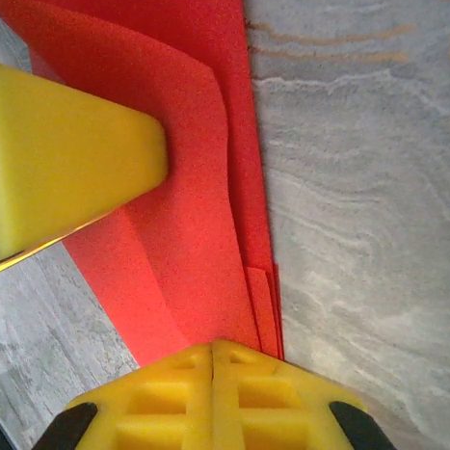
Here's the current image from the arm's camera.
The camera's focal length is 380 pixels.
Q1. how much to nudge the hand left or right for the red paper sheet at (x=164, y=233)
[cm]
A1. It comes to 1.3 cm to the left.

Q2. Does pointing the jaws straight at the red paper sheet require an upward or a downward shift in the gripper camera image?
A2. Up, in the camera frame.

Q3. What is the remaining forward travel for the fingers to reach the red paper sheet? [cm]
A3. 1.6 cm.

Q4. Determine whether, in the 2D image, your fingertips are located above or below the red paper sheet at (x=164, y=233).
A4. In the 2D image, the fingertips are below the red paper sheet at (x=164, y=233).

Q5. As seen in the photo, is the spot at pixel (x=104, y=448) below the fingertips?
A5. Yes.

